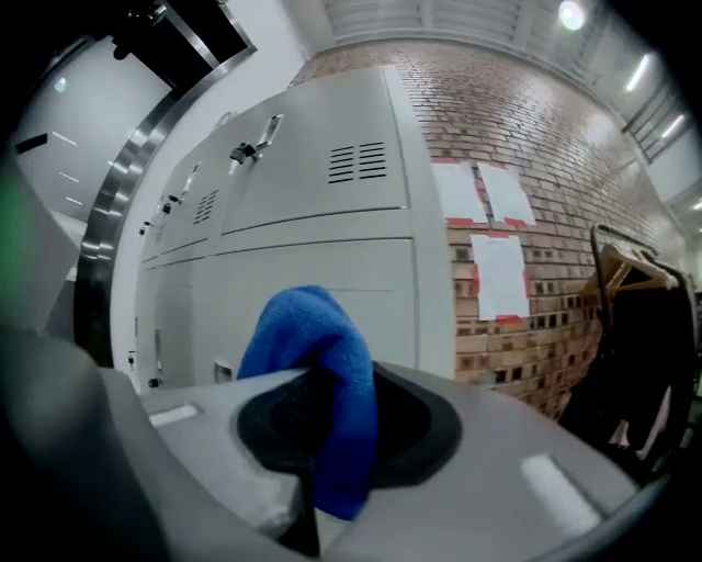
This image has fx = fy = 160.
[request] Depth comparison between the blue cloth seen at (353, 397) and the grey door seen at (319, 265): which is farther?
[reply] grey door
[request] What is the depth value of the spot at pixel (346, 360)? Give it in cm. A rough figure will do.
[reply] 8
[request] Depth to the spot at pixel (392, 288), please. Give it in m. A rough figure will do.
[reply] 0.14
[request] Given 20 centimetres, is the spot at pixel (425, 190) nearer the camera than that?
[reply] Yes.
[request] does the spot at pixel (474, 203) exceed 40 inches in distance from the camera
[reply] No.
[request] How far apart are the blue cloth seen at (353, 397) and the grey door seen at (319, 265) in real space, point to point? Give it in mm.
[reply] 114
